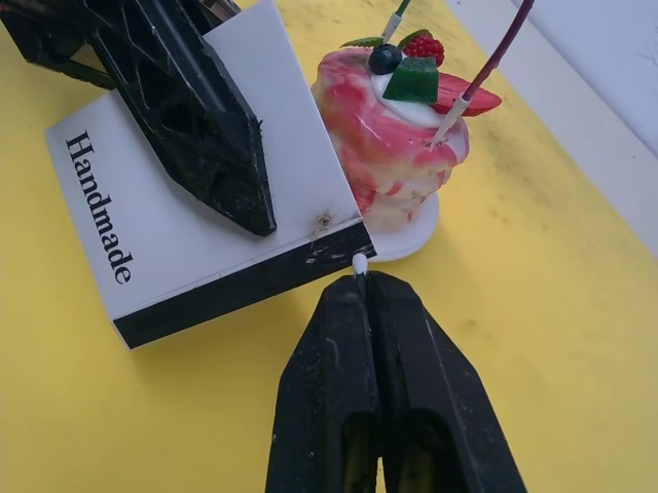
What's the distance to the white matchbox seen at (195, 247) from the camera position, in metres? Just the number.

0.114

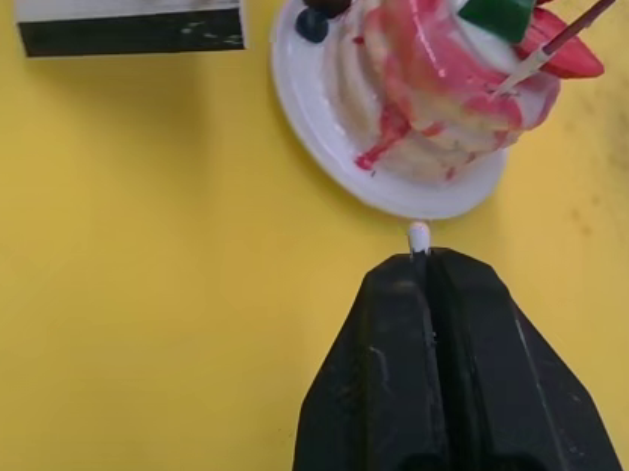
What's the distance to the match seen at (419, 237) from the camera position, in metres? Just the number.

0.106

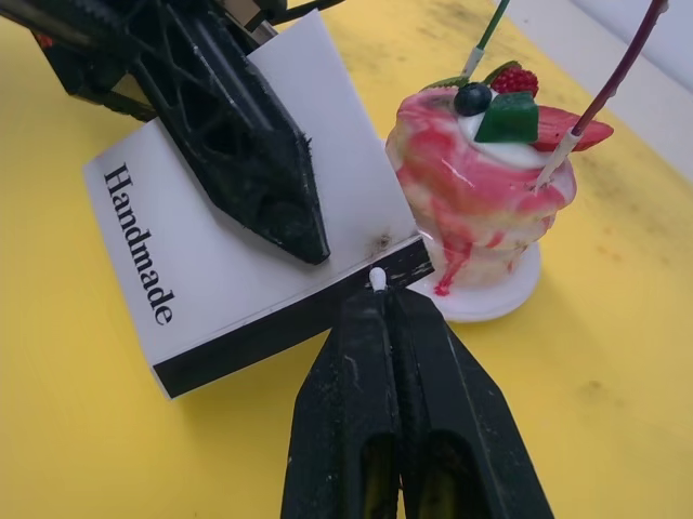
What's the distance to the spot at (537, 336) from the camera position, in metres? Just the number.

0.213

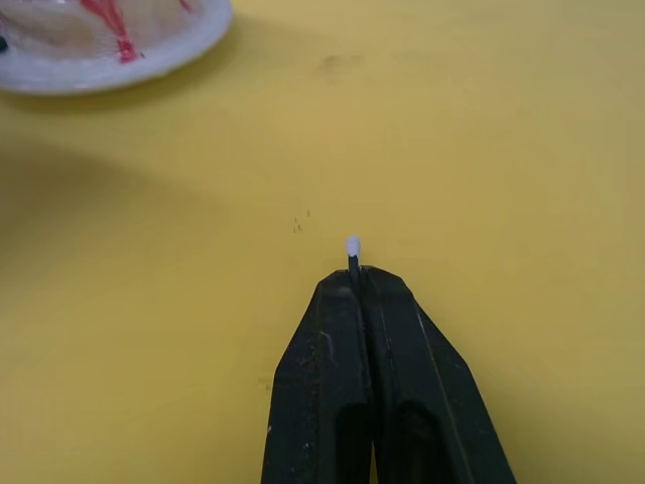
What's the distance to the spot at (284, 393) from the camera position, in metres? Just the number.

0.063

